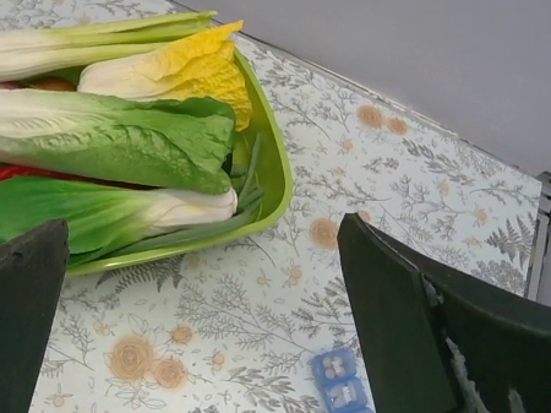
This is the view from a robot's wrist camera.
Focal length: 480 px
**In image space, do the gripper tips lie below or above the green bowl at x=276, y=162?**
below

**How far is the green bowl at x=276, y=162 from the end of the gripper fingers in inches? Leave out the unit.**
15.5

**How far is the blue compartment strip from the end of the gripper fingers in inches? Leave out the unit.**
16.1

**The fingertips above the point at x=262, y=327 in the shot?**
yes

